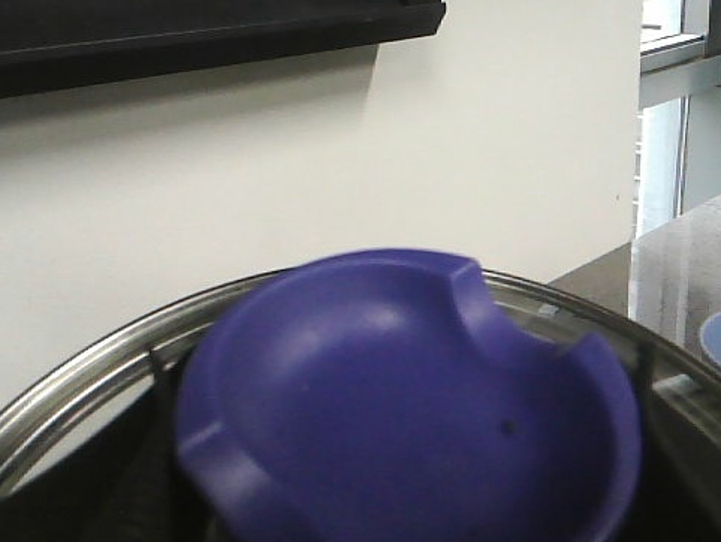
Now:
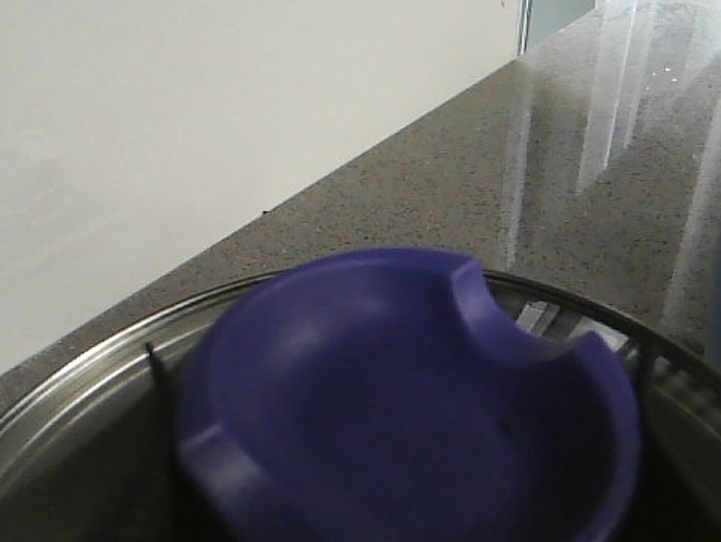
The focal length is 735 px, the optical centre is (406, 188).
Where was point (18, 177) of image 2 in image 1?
hidden
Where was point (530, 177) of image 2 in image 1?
hidden
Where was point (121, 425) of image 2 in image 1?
on the gripper
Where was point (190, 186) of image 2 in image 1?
hidden
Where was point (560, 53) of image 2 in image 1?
[677, 237]
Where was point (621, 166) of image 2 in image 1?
hidden
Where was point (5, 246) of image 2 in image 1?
hidden
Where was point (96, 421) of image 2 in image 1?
on the gripper
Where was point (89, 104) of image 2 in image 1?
hidden
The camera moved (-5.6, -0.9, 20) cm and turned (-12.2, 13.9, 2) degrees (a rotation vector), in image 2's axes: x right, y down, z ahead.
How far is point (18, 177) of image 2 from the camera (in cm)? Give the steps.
In image 1: hidden, so can't triangulate
Estimated depth ≈ 35.1 cm
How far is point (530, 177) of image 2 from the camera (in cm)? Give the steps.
In image 1: hidden, so can't triangulate
Estimated depth ≈ 55.6 cm
